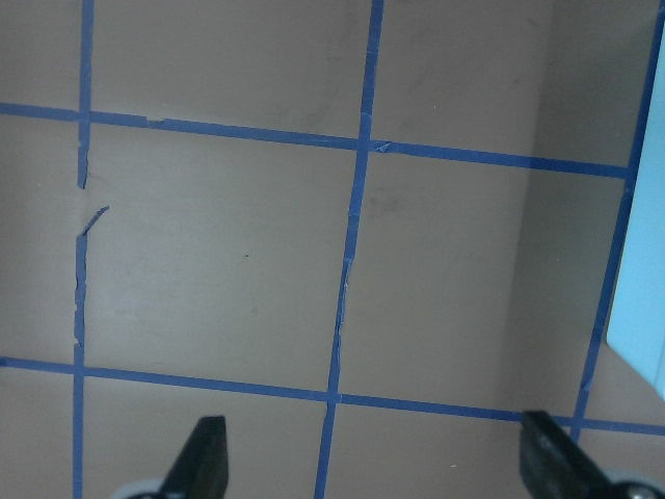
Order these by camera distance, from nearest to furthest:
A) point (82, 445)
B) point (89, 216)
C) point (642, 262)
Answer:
point (642, 262)
point (89, 216)
point (82, 445)

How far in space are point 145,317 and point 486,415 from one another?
13.39 inches

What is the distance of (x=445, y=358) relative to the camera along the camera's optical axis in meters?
0.456

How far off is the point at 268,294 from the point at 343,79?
0.669ft

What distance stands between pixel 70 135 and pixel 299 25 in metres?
0.224

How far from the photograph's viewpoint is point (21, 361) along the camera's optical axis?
0.464 m

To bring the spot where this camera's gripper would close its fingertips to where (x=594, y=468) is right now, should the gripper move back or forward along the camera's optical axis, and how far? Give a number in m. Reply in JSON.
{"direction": "back", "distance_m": 0.047}

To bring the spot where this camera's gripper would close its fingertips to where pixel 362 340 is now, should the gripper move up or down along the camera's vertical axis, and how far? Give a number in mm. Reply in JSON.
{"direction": "down", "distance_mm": 29}

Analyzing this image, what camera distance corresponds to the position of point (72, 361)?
463 mm

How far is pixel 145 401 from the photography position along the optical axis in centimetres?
47.0

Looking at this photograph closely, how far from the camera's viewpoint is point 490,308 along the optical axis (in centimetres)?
44.6

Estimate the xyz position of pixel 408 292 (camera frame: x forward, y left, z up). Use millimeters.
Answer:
(445, -65, -43)

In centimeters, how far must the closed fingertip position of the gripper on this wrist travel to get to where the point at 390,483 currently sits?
37.0

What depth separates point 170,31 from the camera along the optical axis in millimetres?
408

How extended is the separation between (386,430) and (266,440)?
11.8cm

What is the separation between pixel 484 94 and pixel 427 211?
11.1 centimetres

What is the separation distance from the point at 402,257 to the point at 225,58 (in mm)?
232

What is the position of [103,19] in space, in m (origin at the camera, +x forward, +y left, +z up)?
(0.406, 0.200, 0.193)

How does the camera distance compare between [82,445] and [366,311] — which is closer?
[366,311]

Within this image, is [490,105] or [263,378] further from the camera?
[263,378]

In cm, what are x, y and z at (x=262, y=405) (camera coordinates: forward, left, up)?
(46.8, 7.5, -15.6)

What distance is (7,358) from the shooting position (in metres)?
0.463

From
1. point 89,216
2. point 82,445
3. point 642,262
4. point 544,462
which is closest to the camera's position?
point 544,462

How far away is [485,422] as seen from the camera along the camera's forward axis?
46.7 cm

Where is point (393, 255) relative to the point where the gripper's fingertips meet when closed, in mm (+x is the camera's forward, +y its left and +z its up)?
(280, -39, 52)

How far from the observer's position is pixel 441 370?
0.458 metres

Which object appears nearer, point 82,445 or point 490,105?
point 490,105
